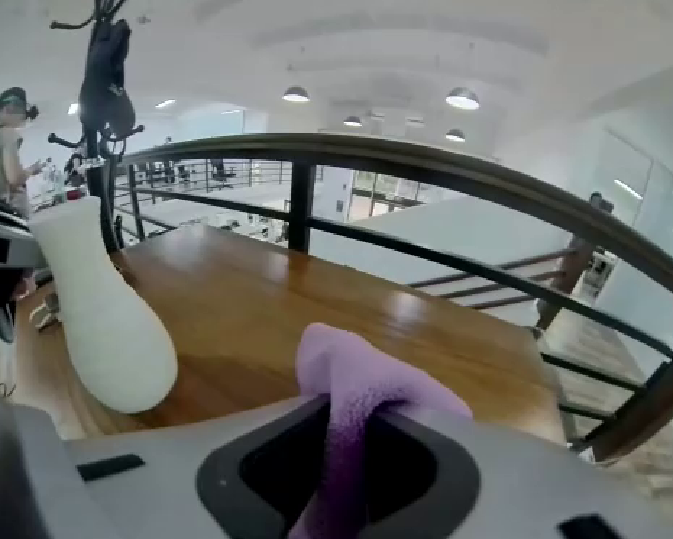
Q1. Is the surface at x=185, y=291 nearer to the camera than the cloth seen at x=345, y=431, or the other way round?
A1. cloth seen at x=345, y=431

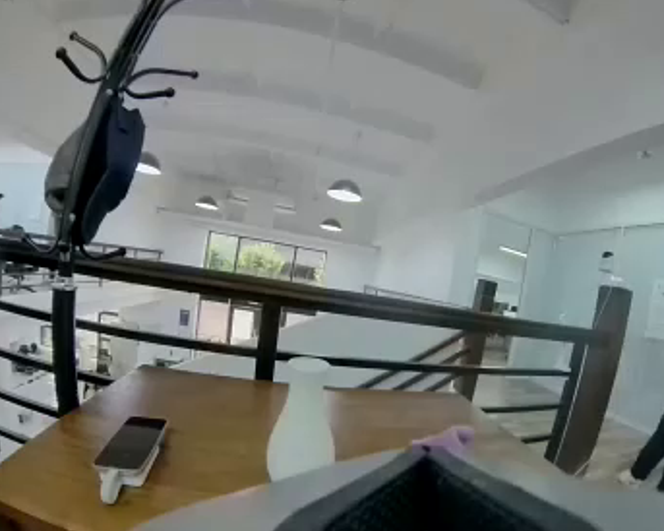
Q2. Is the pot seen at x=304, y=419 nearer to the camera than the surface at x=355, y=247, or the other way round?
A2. pot seen at x=304, y=419

